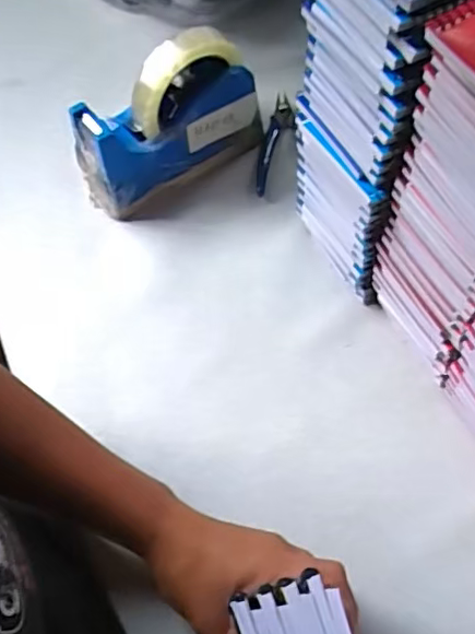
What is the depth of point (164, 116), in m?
0.490
